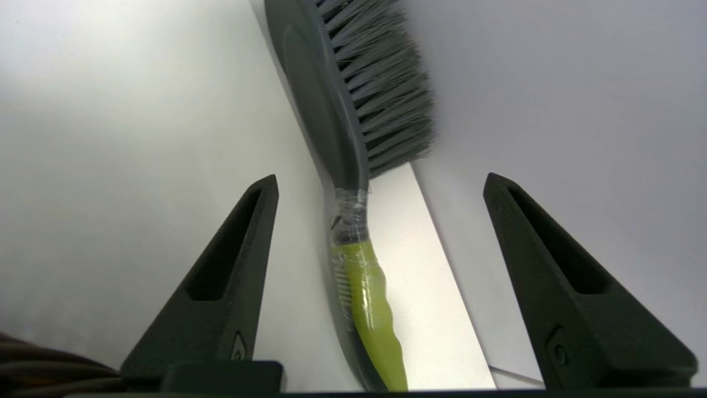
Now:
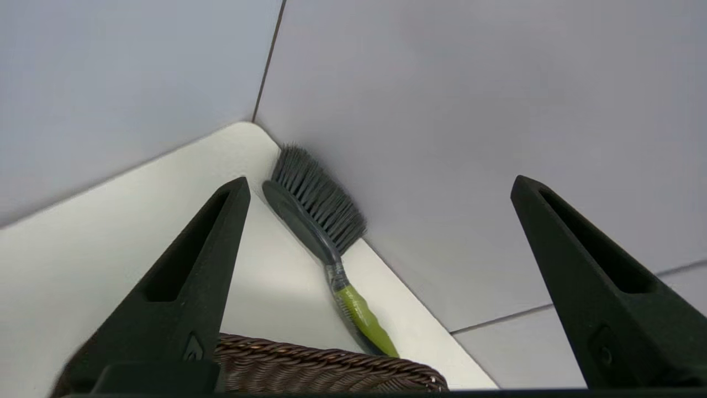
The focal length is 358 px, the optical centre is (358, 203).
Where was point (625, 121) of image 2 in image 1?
out of view
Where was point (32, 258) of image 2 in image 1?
out of view
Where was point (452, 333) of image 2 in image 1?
[491, 368]
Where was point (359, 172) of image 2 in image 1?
[478, 21]
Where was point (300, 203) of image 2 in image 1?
[331, 44]
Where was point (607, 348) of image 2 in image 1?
on the gripper
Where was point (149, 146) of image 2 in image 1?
out of view
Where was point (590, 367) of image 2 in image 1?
on the gripper
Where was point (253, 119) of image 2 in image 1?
out of view
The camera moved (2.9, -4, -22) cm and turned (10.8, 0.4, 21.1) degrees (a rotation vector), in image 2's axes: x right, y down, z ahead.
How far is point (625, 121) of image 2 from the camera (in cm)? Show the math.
In image 1: out of view, so can't triangulate
Estimated depth ~ 23.0 cm
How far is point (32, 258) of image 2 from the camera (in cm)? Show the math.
In image 1: out of view, so can't triangulate
Estimated depth ~ 33.5 cm
